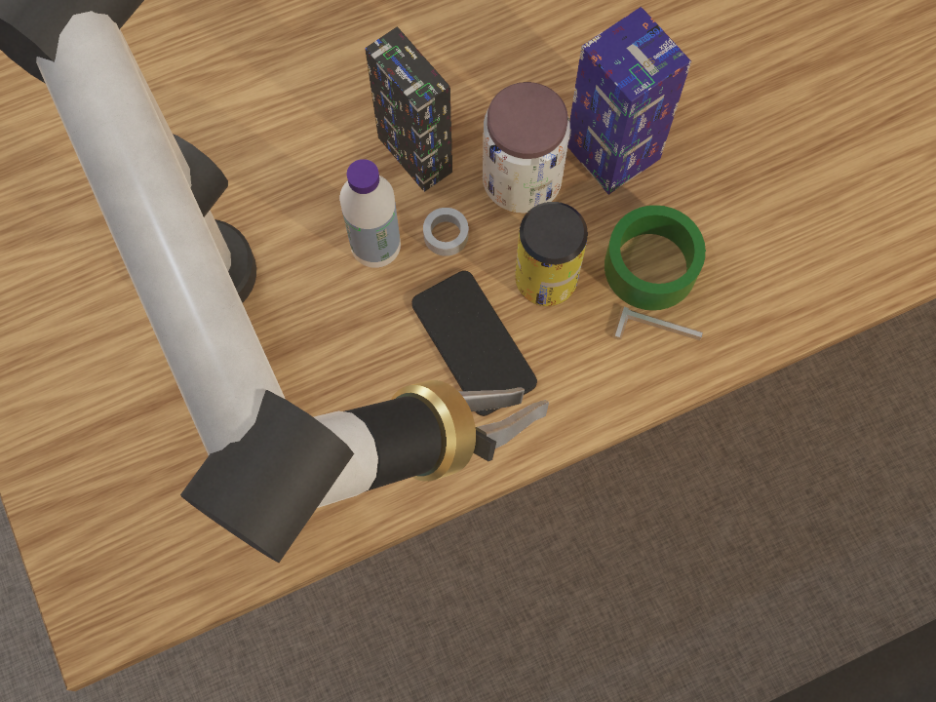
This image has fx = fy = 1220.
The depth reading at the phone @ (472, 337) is 4.1 feet.
